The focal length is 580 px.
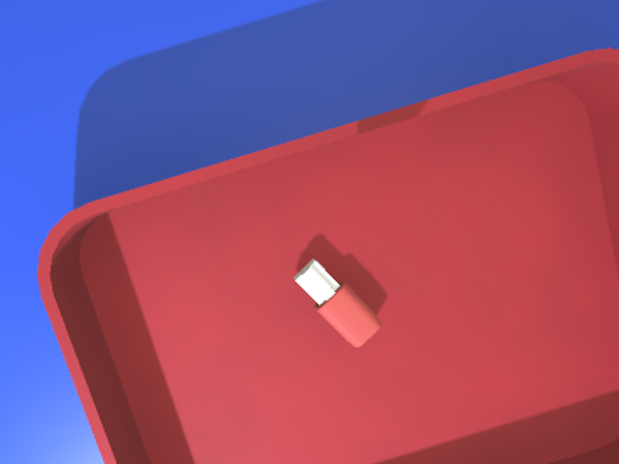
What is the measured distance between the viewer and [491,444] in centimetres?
26.5

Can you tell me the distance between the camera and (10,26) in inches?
8.77

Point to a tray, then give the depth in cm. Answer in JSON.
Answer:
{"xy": [468, 370], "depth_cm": 26.0}

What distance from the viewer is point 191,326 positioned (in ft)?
0.79

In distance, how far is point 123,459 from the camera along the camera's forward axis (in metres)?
0.21

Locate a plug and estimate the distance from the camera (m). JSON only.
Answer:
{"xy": [338, 304], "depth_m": 0.236}

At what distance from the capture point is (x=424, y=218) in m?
0.25

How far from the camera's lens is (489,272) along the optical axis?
0.844 ft
